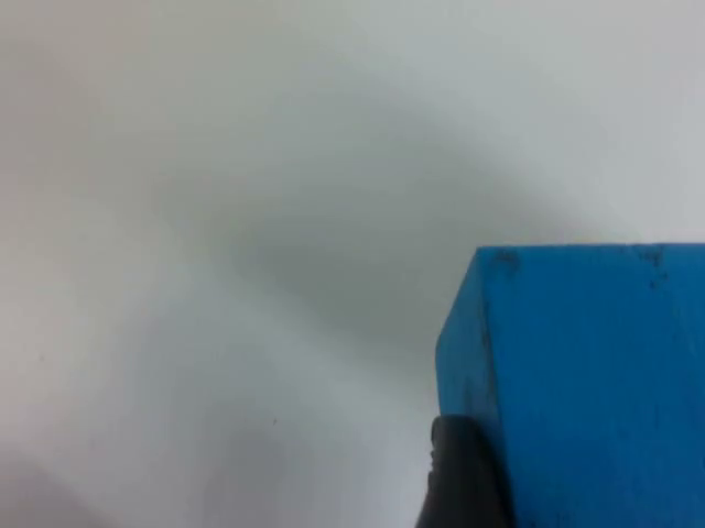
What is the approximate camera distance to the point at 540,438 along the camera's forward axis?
10.3cm

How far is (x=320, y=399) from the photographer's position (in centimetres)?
29.3

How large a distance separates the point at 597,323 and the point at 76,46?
13.07 inches

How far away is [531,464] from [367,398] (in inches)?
7.77

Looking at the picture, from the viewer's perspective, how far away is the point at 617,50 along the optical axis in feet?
1.307

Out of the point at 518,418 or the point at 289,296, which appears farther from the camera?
the point at 289,296

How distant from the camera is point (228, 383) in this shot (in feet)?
0.956

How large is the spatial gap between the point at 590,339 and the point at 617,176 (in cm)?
27.7

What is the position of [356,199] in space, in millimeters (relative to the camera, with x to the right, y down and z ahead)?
(0, -39, 336)

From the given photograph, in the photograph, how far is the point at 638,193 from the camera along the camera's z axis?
35.7cm

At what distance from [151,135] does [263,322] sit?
0.375 ft

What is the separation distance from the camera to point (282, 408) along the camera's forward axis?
289 mm

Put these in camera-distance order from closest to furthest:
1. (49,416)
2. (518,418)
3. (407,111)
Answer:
(518,418)
(49,416)
(407,111)

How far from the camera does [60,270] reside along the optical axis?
0.304 metres

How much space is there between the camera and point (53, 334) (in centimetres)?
29.1

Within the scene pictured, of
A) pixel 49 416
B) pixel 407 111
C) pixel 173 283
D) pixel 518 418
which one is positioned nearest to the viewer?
pixel 518 418

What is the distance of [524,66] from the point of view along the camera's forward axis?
0.385m

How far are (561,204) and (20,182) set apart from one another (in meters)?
0.264

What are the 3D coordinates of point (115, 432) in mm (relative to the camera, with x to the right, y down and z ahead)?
(-99, 64, 278)

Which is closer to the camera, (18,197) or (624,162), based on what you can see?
(18,197)

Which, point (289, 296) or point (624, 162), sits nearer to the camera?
point (289, 296)

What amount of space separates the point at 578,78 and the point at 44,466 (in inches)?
13.11

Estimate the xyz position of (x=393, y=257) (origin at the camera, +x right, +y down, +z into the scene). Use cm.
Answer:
(1.8, -0.9, 32.5)
